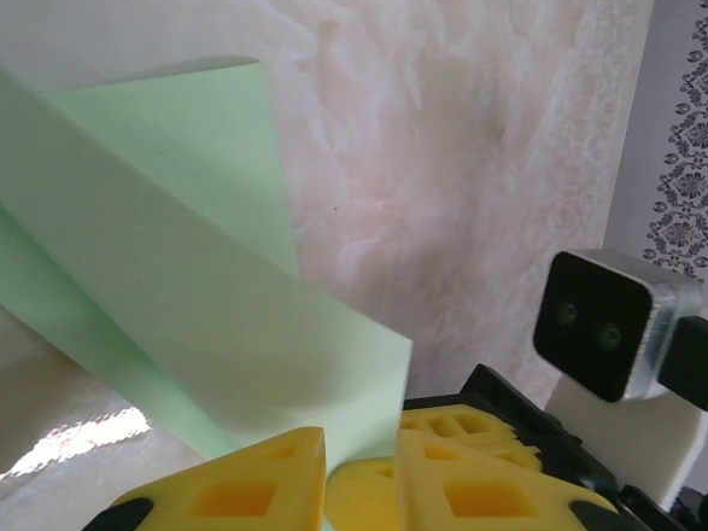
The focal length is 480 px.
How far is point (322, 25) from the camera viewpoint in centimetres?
12.5

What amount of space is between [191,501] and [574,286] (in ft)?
0.419

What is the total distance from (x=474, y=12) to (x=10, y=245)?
182mm

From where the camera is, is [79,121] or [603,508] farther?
[79,121]

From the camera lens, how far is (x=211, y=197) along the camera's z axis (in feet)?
0.355

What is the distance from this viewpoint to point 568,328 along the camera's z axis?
15.2 centimetres

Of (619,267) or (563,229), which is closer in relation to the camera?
(619,267)

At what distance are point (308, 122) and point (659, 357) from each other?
0.117 meters

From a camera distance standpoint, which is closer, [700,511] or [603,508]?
[603,508]

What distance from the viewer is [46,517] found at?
0.091 m

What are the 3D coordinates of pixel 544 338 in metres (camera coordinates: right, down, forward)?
(0.066, 0.025, 0.162)

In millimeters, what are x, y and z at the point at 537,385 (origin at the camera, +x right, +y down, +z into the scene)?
(163, 107, 418)

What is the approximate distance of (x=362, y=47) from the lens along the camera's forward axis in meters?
0.140

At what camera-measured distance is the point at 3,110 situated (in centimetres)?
7.4

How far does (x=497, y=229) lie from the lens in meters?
0.260

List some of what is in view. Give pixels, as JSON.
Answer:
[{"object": "paper", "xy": [185, 286]}]

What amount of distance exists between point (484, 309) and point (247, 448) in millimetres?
208

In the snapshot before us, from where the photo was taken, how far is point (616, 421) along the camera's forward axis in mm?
151
